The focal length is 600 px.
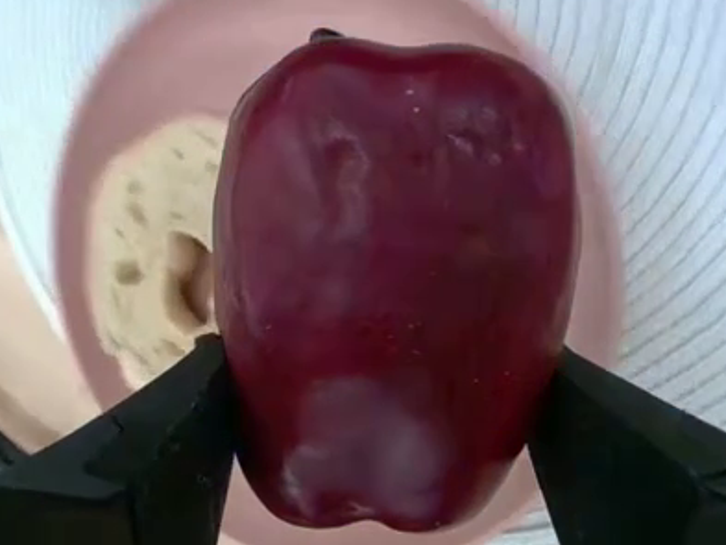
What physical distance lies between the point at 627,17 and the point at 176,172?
5.60 inches

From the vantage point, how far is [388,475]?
0.085 m

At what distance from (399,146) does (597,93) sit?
0.372ft

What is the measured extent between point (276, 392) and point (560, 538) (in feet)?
0.154

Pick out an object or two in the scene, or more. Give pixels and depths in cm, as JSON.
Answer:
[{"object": "dark red apple", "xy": [394, 279], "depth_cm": 7.8}]

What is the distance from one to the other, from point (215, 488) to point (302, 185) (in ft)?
0.156

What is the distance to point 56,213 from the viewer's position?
21.0 centimetres

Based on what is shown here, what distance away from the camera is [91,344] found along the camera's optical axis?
0.224 metres

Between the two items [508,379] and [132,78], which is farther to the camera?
[132,78]

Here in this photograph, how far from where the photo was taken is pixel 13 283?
0.274 metres

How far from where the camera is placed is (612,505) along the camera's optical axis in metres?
0.077

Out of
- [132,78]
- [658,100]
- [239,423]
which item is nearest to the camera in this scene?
[239,423]

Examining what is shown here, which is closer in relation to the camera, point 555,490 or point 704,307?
point 555,490

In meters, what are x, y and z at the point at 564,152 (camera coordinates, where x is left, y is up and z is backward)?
(-0.026, 0.016, -0.081)

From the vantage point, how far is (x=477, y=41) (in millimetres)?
170

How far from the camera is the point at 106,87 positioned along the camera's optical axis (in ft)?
0.650

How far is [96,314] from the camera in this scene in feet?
0.721

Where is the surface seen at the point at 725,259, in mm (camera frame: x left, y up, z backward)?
(-93, 3, -162)
